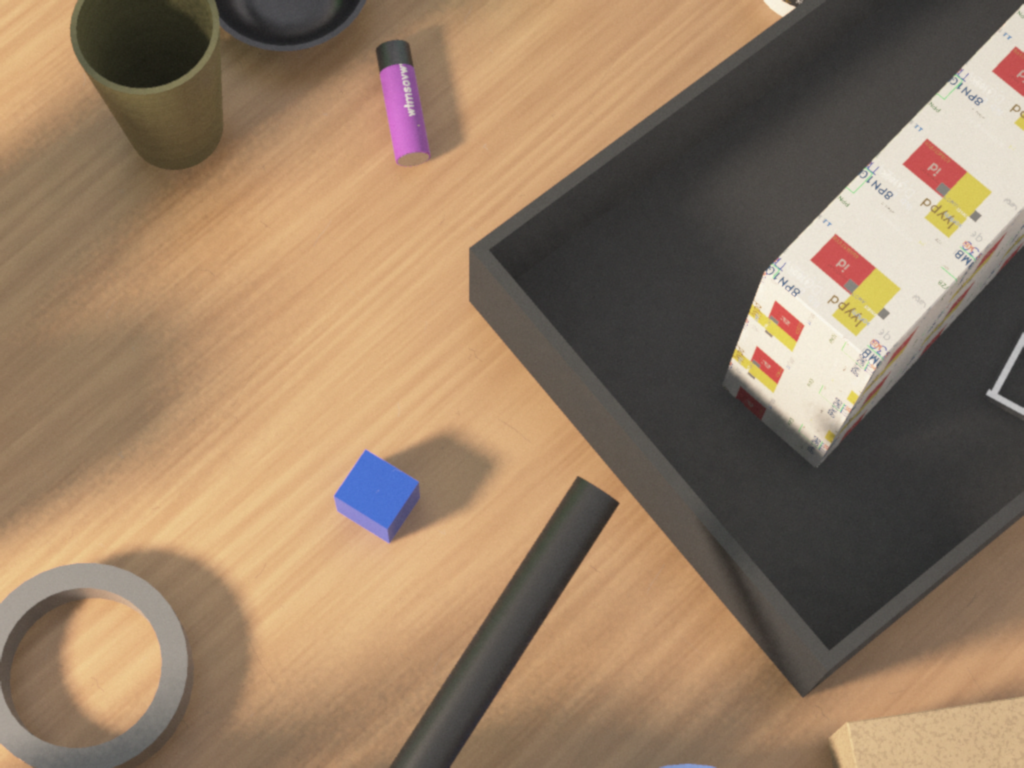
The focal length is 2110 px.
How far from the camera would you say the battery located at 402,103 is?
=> Around 109.3 centimetres.
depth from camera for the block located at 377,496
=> Around 101.7 centimetres.
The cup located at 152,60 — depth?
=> Around 108.3 centimetres.
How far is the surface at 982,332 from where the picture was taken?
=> Around 107.7 centimetres.
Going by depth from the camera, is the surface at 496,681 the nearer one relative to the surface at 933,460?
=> Yes.
